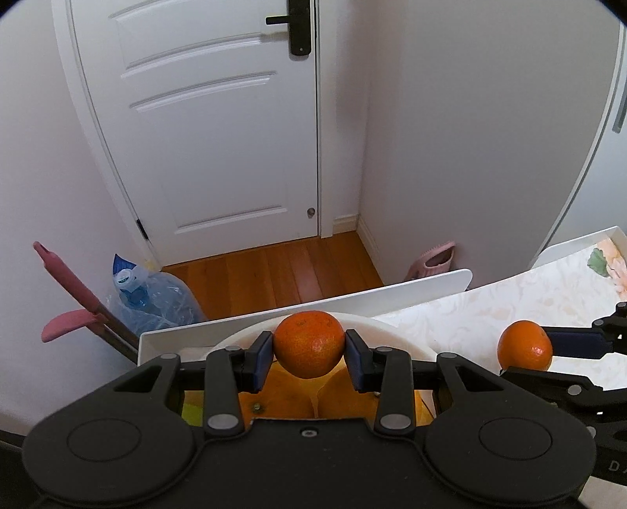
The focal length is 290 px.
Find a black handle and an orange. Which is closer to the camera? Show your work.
Black handle: pixel (297, 30), depth ~ 66.1 cm
Orange: pixel (308, 343), depth ~ 13.0 cm
Comparison: 13.0 < 66.1
Answer: orange
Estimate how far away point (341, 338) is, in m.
0.137
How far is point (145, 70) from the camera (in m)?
0.641
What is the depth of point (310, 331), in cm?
13.3
